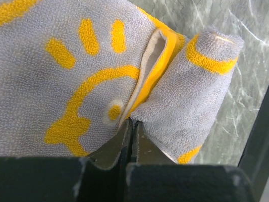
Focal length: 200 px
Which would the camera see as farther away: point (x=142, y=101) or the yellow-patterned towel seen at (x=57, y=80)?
Point (x=142, y=101)
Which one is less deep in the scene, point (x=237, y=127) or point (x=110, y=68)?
Point (x=110, y=68)
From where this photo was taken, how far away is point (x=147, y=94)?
5.6 inches
